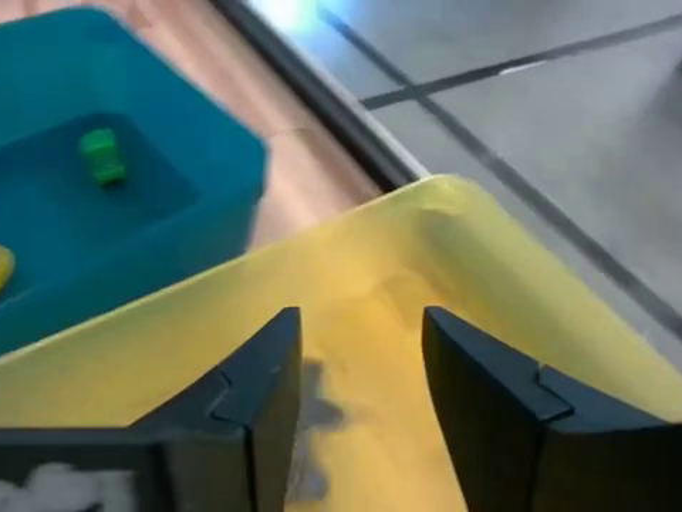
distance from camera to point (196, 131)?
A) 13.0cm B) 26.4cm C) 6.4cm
B
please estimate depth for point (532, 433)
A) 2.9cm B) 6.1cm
B
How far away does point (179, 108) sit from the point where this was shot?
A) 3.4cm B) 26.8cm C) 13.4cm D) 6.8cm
B
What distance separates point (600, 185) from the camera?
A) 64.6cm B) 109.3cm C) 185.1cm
C
